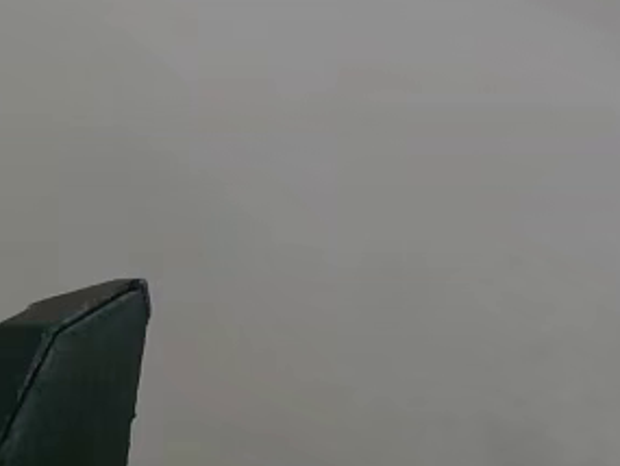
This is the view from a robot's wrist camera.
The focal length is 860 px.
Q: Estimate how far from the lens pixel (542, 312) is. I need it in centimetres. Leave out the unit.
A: 24.5
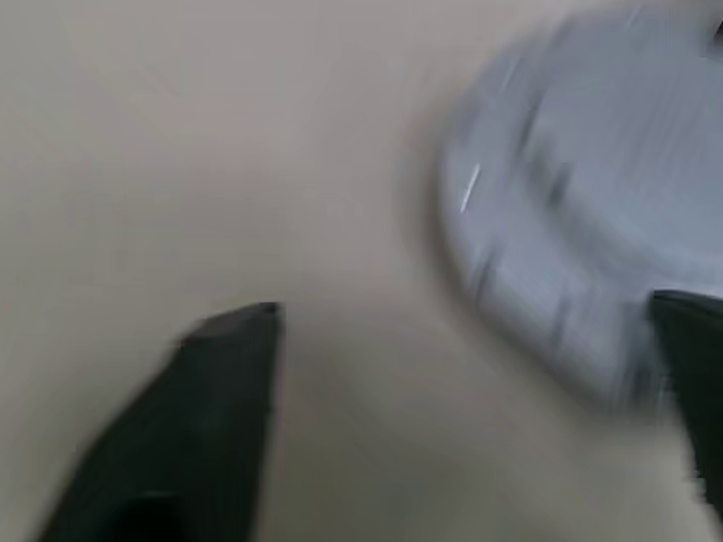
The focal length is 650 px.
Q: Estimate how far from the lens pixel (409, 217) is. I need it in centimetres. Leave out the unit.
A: 13.6
